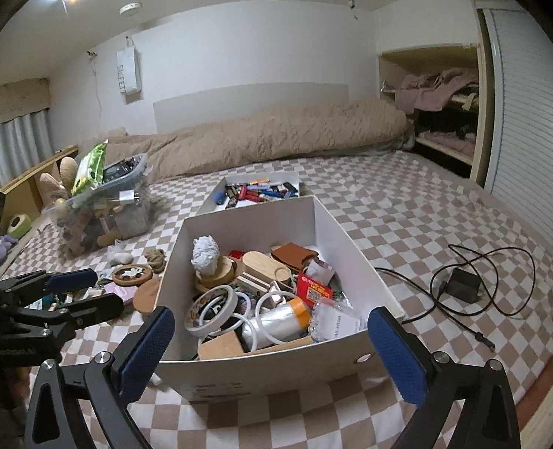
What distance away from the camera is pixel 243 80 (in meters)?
1.111

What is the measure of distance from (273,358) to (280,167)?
858 mm

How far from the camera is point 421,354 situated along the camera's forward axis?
0.206ft

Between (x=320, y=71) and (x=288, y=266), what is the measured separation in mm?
1264

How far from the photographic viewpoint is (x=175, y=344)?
24.4 cm

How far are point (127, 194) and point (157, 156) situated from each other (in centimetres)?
53.4

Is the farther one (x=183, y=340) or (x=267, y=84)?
(x=267, y=84)

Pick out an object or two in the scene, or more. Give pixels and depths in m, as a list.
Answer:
- white box (322,232): 0.430 m
- rolled beige duvet (270,139): 0.967 m

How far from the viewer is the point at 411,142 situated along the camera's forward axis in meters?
1.006

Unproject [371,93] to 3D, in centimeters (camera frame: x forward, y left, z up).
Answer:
(122.4, -61.1, 86.1)

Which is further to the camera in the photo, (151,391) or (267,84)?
(267,84)

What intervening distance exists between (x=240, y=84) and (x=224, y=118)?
0.732ft

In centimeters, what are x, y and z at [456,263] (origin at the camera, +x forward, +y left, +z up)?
(37.5, -38.5, -7.4)

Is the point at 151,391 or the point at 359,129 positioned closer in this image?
the point at 151,391

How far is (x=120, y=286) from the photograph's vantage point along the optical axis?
15.14 inches

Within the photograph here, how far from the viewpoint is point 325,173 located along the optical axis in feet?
2.866

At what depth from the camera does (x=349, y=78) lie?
3.826ft

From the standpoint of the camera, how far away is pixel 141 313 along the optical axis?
0.318m
